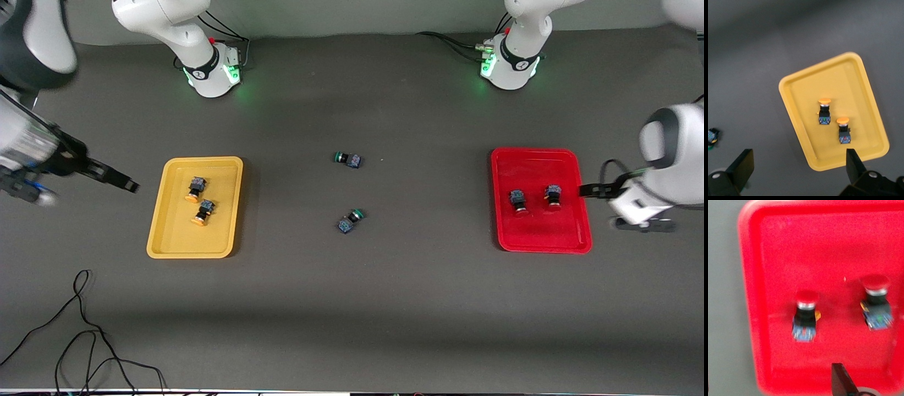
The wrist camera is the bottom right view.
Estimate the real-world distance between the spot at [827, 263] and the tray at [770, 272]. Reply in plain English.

From the spot at [827, 263] to the tray at [770, 272] it is 8.5 cm.

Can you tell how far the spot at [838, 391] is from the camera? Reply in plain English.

The spot at [838, 391] lies at roughly 13.4 cm from the camera.

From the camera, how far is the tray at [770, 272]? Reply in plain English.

The camera is separated from the tray at [770, 272] by 31.8 cm.

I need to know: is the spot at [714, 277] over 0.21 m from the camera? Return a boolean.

true

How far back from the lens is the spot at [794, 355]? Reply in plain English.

Along the camera's viewing axis, the spot at [794, 355] is 38.3 cm out.

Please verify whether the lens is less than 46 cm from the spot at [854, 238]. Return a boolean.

true

